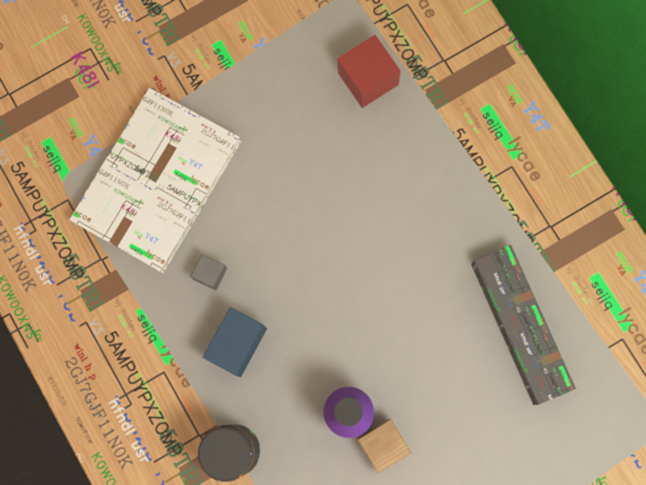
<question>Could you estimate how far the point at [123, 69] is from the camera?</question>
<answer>Approximately 132 cm.</answer>
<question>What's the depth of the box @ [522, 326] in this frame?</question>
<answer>Approximately 121 cm.</answer>
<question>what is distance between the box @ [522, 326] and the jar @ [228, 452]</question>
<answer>Approximately 37 cm.</answer>
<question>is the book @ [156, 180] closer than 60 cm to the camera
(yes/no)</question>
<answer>No.</answer>
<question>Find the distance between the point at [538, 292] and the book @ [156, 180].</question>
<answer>Approximately 49 cm.</answer>
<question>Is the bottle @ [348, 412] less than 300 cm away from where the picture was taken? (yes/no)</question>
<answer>Yes.</answer>
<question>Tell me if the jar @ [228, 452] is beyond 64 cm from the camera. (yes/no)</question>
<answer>Yes.</answer>
